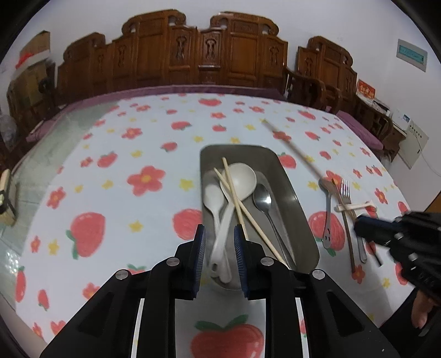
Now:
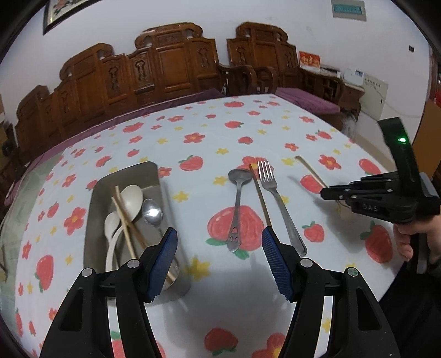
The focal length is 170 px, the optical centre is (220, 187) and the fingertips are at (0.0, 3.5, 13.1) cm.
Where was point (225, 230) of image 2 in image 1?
[320, 229]
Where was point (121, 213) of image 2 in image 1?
[231, 190]
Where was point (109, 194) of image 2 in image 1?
[209, 163]
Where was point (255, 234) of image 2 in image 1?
[339, 238]
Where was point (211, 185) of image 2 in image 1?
[306, 187]
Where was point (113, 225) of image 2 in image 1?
[219, 200]
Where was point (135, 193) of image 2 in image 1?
[246, 174]
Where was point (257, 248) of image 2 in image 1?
[340, 250]
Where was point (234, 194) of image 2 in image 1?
[324, 201]
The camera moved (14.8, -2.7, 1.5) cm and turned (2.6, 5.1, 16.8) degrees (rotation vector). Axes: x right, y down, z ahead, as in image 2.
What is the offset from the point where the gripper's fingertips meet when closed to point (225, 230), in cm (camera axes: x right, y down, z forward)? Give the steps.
In image 1: (320, 229)
Lens distortion: too large to triangulate
Depth ≈ 23.0 cm
Right of the camera = (x - centre x) * depth / focal length = (225 - 220) * 23.0 / 170 = 0.7 cm
Down from the camera = (y - centre y) * depth / focal length = (230 - 187) * 23.0 / 170 = 5.8 cm
From the fingertips = (right, down, depth) - fingertips = (0.7, 5.8, 23.0) - (0.0, 3.5, 13.1) = (0.7, 2.3, 9.9) cm
Between the fingers? no
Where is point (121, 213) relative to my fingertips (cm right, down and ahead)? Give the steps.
In image 1: (231, 190)
Lens distortion: too large to triangulate
Depth ≈ 22.7 cm
Right of the camera ≈ -15.1 cm
Down from the camera ≈ 4.1 cm
From the fingertips = (right, down, depth) - fingertips = (-15.1, 4.1, 22.7) - (0.0, 3.5, 13.1) = (-15.1, 0.6, 9.6) cm
Between the fingers? no
